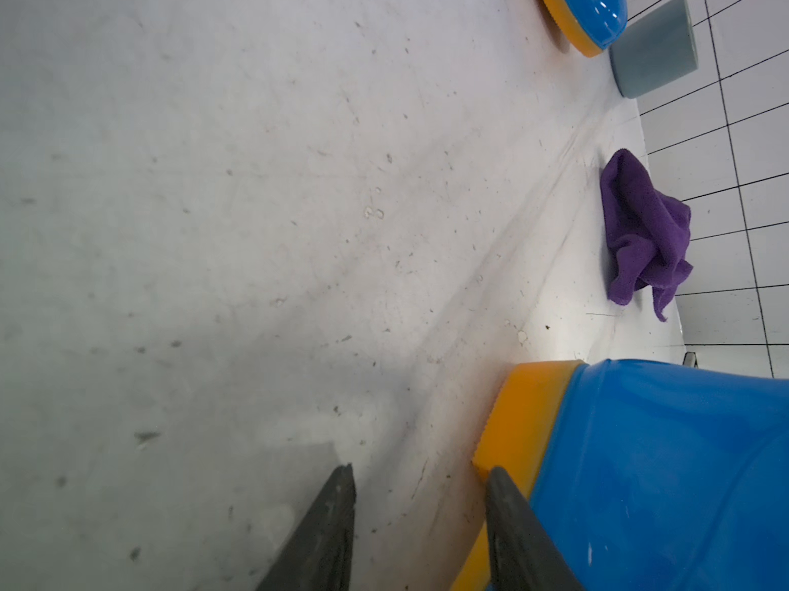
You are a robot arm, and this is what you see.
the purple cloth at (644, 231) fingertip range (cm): 30
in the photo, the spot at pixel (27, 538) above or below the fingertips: below
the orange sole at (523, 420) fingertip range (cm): 6
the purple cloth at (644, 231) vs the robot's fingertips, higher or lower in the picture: higher
